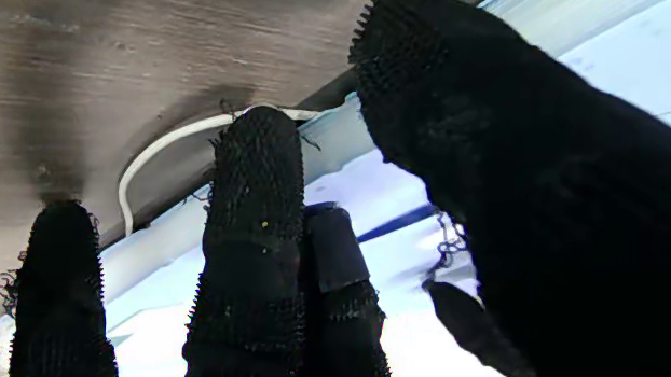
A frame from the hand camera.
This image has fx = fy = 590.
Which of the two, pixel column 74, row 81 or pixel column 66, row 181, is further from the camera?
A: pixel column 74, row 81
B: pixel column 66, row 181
B

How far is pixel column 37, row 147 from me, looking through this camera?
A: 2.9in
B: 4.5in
B

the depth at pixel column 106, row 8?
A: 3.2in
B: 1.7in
A

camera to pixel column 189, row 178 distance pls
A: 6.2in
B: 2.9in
A

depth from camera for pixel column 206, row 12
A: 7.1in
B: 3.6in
B

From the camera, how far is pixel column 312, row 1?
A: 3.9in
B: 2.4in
A

